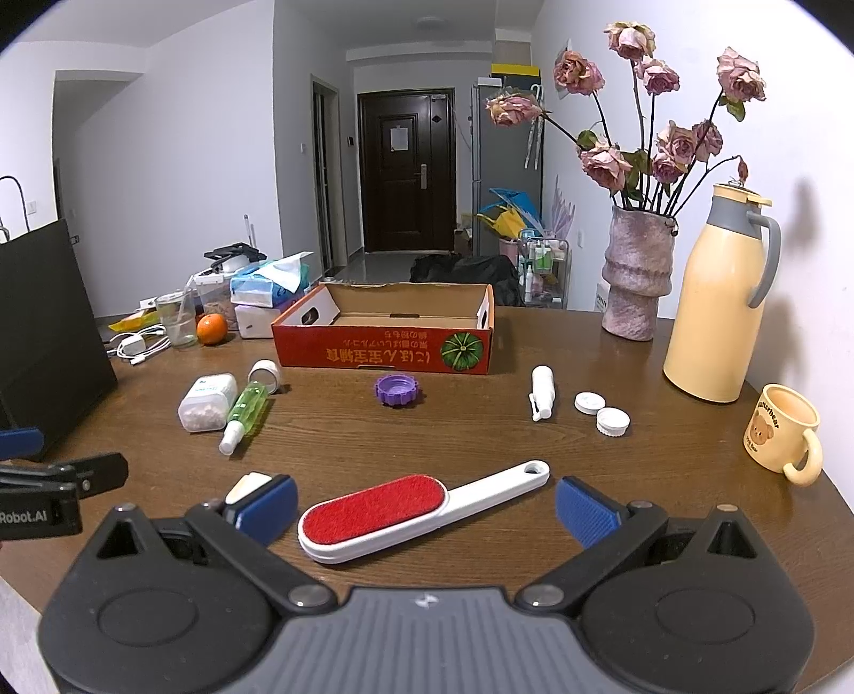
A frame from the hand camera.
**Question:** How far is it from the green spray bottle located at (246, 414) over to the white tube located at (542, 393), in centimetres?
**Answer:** approx 37.2 cm

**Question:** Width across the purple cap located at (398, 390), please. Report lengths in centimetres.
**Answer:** Something like 5.7 cm.

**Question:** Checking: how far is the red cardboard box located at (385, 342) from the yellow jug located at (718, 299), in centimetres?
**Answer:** approx 48.6 cm

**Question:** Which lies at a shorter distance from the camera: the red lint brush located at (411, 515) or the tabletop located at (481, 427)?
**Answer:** The red lint brush, I think.

